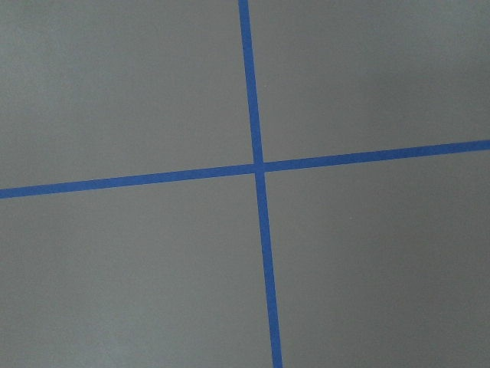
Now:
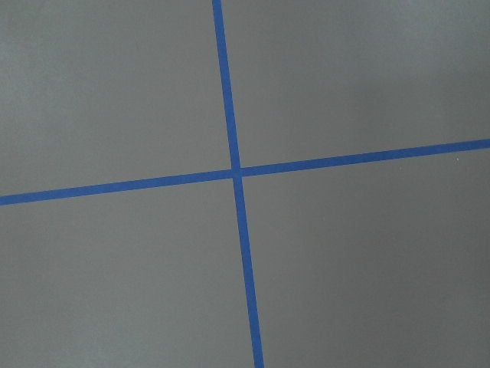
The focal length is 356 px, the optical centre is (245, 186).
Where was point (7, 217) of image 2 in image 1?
[24, 208]
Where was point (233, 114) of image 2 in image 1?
[256, 106]
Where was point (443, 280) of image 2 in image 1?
[474, 286]
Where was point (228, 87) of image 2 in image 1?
[252, 76]
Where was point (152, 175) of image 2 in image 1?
[171, 168]
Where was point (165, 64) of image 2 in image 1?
[186, 52]
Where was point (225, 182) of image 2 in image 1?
[247, 176]
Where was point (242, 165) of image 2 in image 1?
[265, 160]
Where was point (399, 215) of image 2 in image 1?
[430, 216]
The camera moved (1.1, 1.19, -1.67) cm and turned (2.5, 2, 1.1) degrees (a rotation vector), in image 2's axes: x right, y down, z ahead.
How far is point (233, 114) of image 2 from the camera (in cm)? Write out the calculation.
In image 1: (256, 106)
Lens distortion: small
With the camera's turn undone = (256, 106) rotated by (-2.5, -2, -1.1) degrees = (242, 122)
Shift in x = 242 - 233 = 9 px, too small to triangulate
Depth by eye ~ 39.8 cm
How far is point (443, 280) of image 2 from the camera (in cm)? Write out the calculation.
In image 1: (474, 286)
Lens distortion: small
With the camera's turn undone = (474, 286) rotated by (-2.5, -2, -1.1) degrees = (462, 296)
Shift in x = 462 - 443 = 19 px
Pixels from centre = 462 - 245 = 217 px
Depth = (focal length * move right - pixels from centre * move ahead) / shift = (356 * 1.1 - 217 * (-1.67)) / 19 = (391.6 - (-362.39)) / 19 = 753.99 / 19 = 39.7 cm
